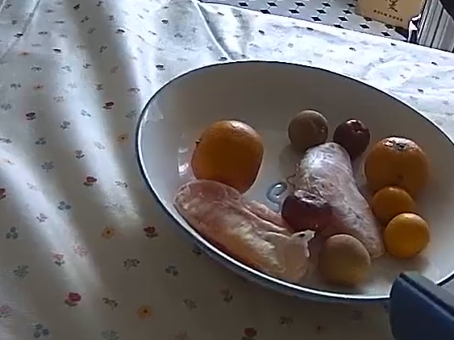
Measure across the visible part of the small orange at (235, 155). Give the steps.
Physical size ≈ 3.7 cm
Opposite edges: (197, 143), (261, 163)
Apparent size = √((261 - 197)² + (163 - 143)²) = 67 px
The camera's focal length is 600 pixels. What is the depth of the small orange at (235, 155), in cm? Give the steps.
Depth = focal length · physical size / apparent size = 600 · 3.7 / 67 = 33.1 cm
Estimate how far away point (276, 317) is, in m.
0.285
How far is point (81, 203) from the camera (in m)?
0.325
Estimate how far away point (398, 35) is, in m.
2.387
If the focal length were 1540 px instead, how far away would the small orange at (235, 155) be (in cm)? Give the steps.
Depth = focal length · physical size / apparent size = 1540 · 3.7 / 67 = 85.0 cm
